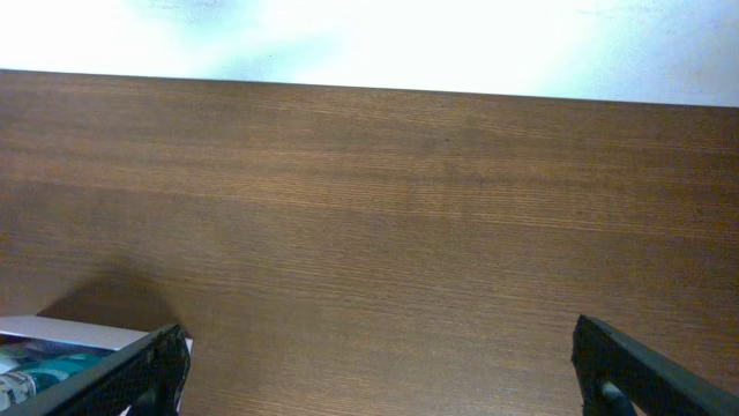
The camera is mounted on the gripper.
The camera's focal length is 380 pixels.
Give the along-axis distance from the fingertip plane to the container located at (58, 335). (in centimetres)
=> Roughly 18.1 centimetres
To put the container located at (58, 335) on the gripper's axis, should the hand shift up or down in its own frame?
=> Down
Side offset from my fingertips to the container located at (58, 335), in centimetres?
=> 27.7 centimetres to the left
